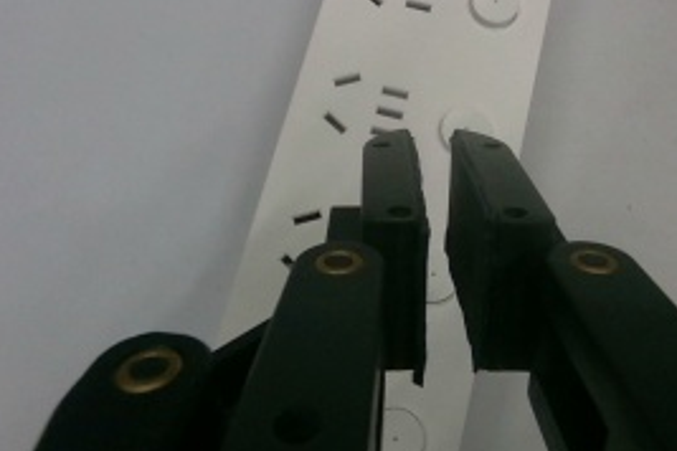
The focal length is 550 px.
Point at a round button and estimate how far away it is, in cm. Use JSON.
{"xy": [495, 3], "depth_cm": 17.0}
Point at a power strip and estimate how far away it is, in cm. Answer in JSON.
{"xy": [422, 62], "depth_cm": 16.6}
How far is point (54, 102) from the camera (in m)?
0.191
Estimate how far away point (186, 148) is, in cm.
18.8
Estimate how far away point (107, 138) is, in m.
0.189
